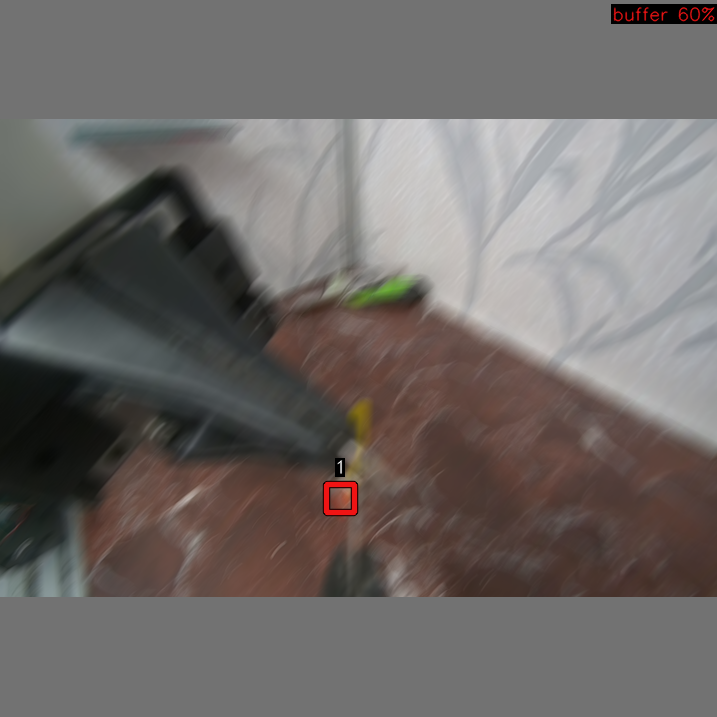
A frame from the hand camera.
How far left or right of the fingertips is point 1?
Left by 7 mm.
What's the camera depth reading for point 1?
402 mm.
